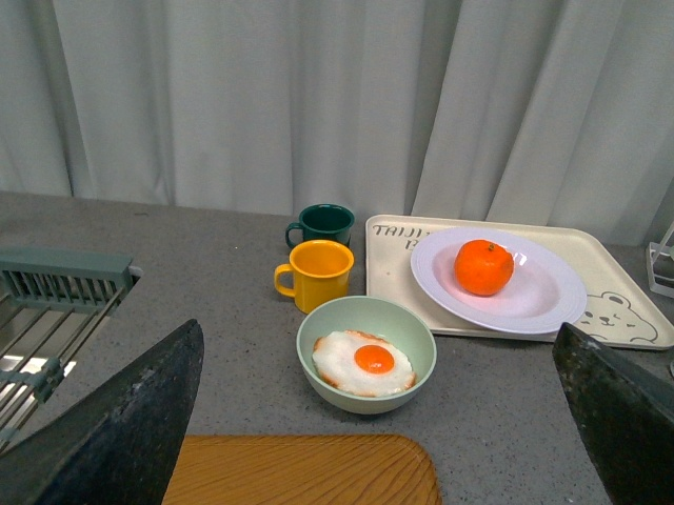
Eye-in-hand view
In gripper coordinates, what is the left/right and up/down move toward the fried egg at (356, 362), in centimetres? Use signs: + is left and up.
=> -1.1, -23.8
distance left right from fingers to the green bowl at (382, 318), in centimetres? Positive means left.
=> -4.1
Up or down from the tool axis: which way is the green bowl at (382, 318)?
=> down
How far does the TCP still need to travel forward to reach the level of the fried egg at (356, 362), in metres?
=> 0.238
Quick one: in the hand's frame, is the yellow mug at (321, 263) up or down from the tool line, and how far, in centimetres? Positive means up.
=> -20.9
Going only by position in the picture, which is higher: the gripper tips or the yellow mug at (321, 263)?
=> the yellow mug at (321, 263)
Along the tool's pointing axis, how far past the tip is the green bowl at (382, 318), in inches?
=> 11.4
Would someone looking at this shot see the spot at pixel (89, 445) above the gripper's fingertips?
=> no
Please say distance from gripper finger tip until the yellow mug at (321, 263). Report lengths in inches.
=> 17.4
